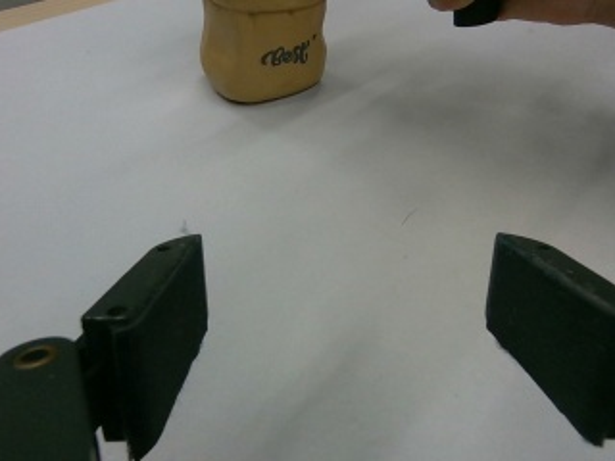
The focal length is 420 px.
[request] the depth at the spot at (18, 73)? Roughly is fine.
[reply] That's 0.29 metres.
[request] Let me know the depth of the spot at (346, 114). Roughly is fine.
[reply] Looks like 0.27 metres.
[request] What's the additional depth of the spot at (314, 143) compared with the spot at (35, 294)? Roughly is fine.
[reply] Around 0.07 metres deeper.
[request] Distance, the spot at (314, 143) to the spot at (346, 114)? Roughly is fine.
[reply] My estimate is 0.04 metres.
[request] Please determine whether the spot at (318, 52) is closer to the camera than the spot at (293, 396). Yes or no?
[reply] no
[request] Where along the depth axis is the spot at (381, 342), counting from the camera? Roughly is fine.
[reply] It's roughly 0.17 metres from the lens.
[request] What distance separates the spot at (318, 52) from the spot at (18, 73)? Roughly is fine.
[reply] Straight line: 0.21 metres.
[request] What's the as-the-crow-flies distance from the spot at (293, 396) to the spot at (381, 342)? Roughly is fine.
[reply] Looks like 0.04 metres.
